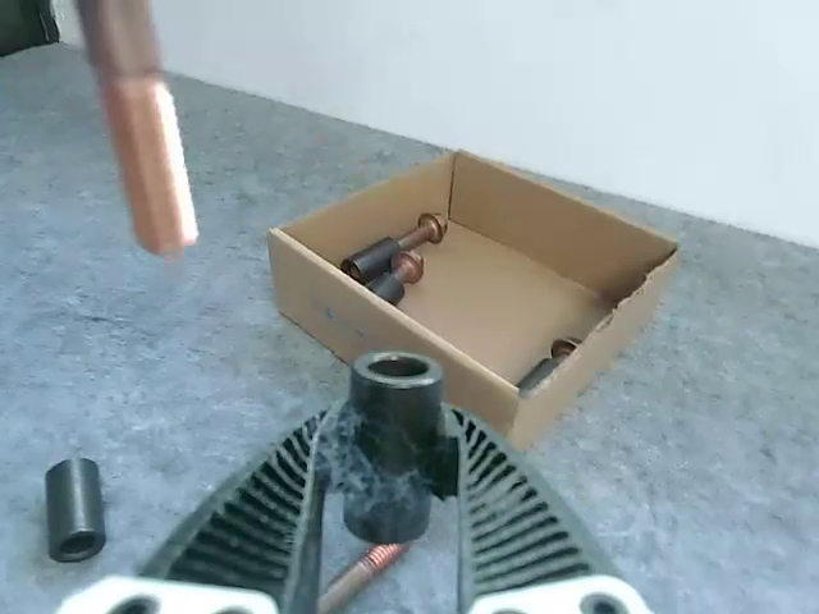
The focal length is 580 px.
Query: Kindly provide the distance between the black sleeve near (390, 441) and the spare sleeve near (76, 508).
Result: 6.2 in
